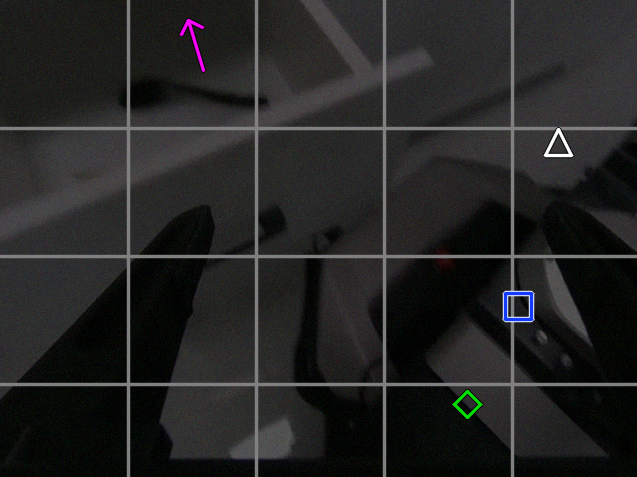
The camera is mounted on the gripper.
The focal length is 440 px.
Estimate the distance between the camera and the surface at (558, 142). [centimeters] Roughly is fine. 91
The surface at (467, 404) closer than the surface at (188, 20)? Yes.
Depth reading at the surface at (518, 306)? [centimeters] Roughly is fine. 34
